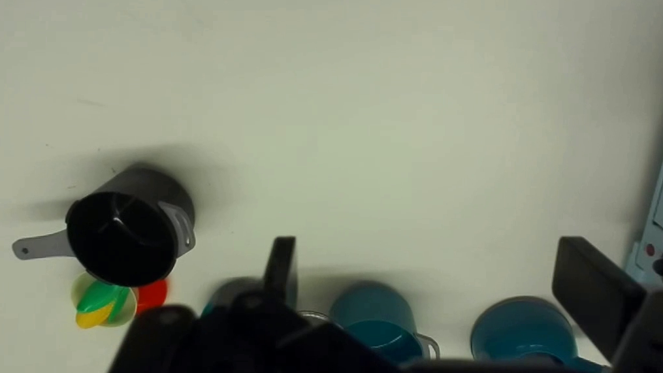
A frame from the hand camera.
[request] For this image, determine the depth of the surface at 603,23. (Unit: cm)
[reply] 48.0
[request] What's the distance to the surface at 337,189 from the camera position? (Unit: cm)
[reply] 55.1
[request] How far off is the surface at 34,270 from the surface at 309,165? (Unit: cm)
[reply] 37.8
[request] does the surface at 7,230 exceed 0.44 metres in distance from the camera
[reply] yes
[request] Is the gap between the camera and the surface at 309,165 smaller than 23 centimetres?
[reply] no
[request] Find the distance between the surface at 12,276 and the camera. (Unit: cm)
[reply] 60.7
